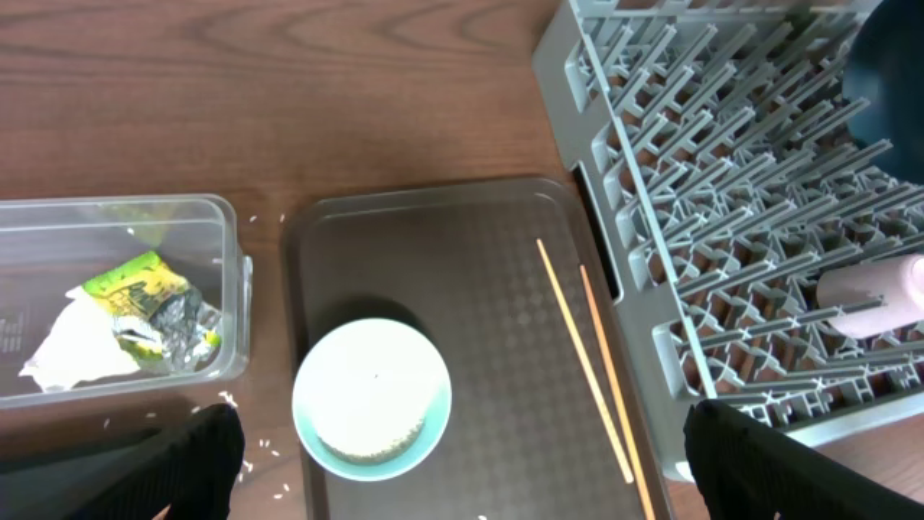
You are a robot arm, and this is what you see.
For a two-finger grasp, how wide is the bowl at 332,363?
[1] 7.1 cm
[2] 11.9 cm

[2]

